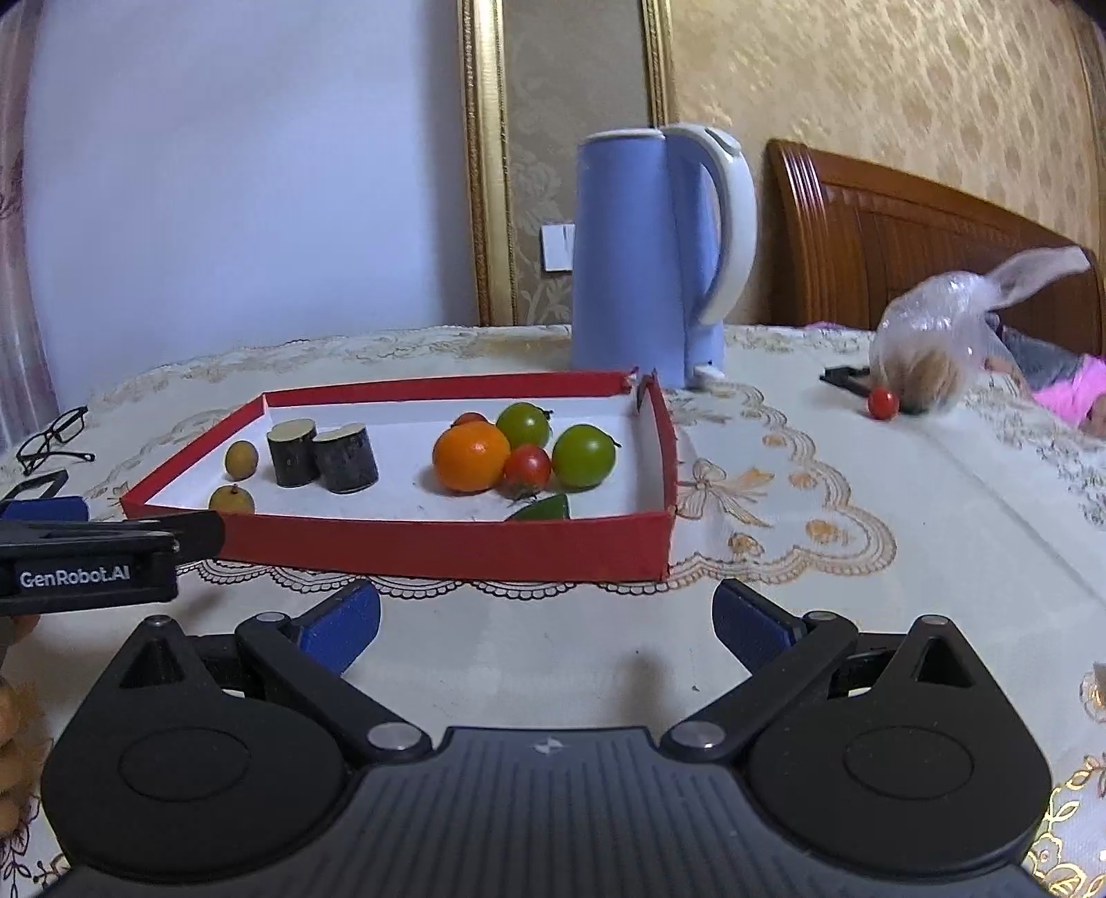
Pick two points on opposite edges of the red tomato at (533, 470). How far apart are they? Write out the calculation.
Physical size: about 2.6 cm
Endpoints: (503, 470), (551, 470)
Apparent size = 551 - 503 = 48 px
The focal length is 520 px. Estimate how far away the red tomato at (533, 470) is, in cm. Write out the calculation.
Depth = focal length * physical size / apparent size = 520 * 2.6 / 48 = 28.2 cm
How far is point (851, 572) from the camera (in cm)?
20.3
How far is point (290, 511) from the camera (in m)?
0.279
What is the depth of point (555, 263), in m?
0.920
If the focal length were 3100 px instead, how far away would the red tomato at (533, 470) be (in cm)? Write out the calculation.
Depth = focal length * physical size / apparent size = 3100 * 2.6 / 48 = 167.9 cm
